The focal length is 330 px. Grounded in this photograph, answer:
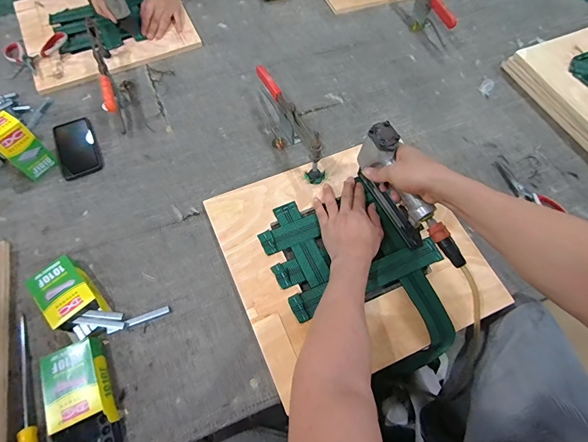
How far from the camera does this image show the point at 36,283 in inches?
21.18

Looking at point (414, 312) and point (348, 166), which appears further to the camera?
point (348, 166)

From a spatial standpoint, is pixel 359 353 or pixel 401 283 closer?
pixel 359 353

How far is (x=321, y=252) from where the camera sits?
59.8 centimetres

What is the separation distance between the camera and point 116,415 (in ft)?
1.581

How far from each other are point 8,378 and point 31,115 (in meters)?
0.570

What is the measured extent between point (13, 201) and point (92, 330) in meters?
0.337

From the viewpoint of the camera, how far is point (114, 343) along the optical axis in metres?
0.535

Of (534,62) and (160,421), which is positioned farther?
(534,62)

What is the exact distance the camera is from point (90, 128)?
29.06 inches

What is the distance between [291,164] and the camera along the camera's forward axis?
2.300ft

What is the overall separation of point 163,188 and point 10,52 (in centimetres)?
61.2

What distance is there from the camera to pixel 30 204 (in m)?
0.650

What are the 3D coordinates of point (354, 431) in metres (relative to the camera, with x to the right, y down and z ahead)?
(0.055, 0.190, 0.295)

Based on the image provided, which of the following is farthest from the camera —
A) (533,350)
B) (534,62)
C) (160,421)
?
(534,62)

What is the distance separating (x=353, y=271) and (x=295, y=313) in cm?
12.1

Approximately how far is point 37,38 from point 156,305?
83.0 centimetres

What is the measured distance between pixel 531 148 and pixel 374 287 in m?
0.487

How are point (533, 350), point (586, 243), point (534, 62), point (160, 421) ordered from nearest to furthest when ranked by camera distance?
point (586, 243)
point (160, 421)
point (533, 350)
point (534, 62)

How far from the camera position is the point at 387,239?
605 millimetres

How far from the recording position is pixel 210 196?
660 mm

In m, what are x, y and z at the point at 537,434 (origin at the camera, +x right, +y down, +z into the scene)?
(0.340, 0.298, 0.455)

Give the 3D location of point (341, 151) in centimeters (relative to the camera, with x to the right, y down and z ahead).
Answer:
(10.3, -15.0, 70.1)
